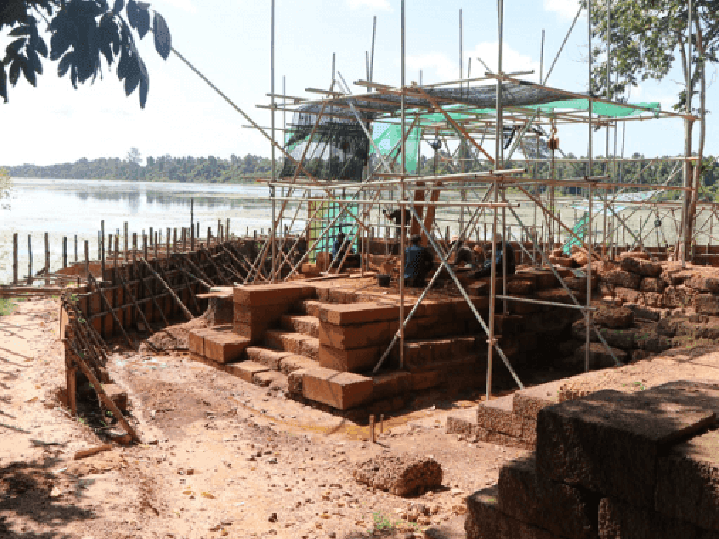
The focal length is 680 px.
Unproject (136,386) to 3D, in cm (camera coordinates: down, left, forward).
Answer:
(171, 325, 1011)

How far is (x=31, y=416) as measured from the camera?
6781 mm

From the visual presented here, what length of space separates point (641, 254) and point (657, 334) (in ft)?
18.8

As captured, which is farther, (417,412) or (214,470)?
(417,412)

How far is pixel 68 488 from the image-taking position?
521 centimetres

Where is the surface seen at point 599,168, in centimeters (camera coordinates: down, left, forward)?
(-389, -920, 2568)

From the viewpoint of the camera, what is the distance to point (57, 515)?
4.67 m

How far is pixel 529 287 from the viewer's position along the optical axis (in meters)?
11.6

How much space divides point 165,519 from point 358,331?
4717mm

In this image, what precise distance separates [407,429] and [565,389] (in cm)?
269

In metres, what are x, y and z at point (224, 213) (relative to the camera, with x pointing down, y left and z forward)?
(-4.55, 10.93, 56.08)

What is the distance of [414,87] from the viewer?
31.0 ft

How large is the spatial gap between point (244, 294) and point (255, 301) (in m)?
0.22

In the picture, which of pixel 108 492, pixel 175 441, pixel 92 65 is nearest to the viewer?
pixel 92 65

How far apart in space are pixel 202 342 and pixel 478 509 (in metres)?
8.29

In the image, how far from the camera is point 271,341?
11.3 metres

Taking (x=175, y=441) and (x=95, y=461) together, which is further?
(x=175, y=441)

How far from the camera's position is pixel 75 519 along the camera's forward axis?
15.2ft

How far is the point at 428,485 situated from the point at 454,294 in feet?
16.8

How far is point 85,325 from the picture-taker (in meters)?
11.4

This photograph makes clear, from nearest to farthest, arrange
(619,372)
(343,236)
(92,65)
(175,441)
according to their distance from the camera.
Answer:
(92,65), (619,372), (175,441), (343,236)

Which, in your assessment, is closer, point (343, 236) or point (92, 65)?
point (92, 65)

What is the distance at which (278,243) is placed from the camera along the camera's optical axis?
20.4m
